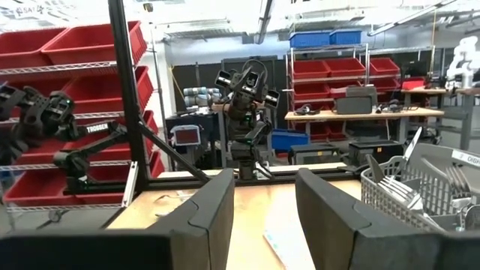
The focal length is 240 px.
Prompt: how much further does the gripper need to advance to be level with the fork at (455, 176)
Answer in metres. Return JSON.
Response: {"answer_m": 0.231}

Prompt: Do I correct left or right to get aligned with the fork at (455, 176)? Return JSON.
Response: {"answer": "right"}

